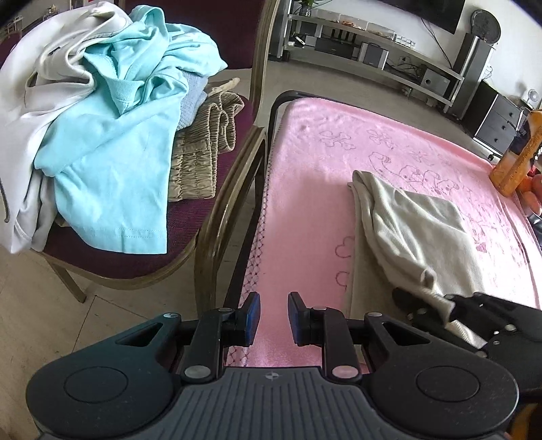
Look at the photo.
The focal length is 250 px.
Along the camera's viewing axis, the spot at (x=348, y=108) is 51.1 centimetres out.
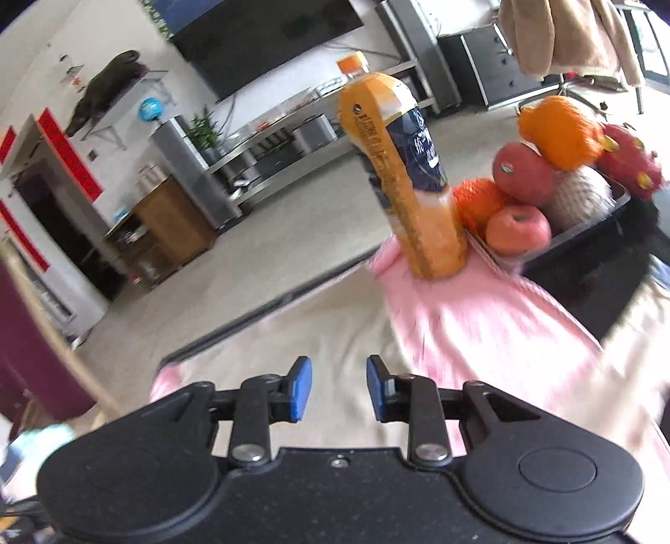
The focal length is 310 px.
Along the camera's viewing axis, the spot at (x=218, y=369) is 47.3 centimetres out.
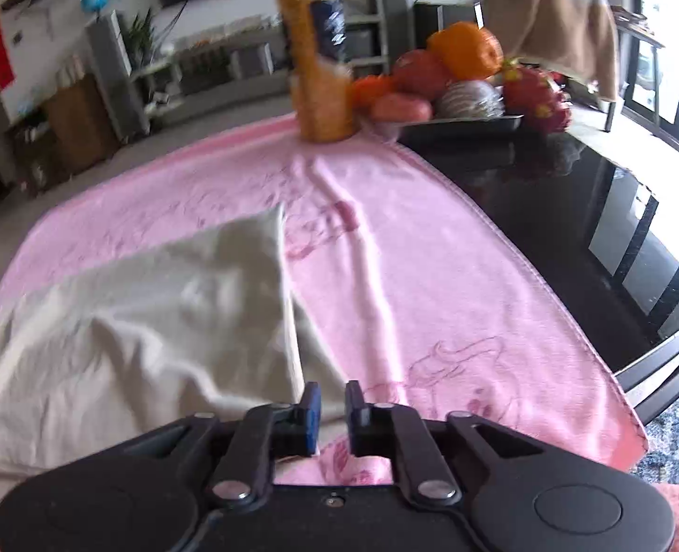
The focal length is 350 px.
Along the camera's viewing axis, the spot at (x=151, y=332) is 25.6 centimetres out.
